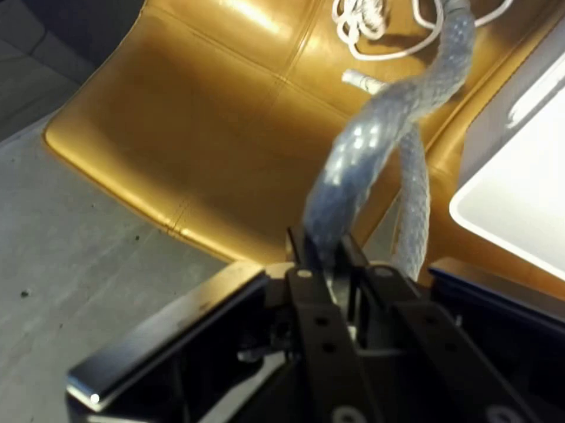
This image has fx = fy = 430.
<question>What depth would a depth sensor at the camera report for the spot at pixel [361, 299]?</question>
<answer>13.4 cm</answer>
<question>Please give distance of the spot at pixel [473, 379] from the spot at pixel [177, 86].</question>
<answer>51.6 cm</answer>
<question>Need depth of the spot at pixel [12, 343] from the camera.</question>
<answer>40.7 cm</answer>
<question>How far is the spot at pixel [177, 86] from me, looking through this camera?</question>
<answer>53.2 cm</answer>
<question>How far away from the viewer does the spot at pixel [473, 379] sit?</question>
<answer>8.0 cm</answer>
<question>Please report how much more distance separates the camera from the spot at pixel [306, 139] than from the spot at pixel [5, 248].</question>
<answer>9.0 cm</answer>
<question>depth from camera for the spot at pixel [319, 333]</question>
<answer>9.3 cm</answer>
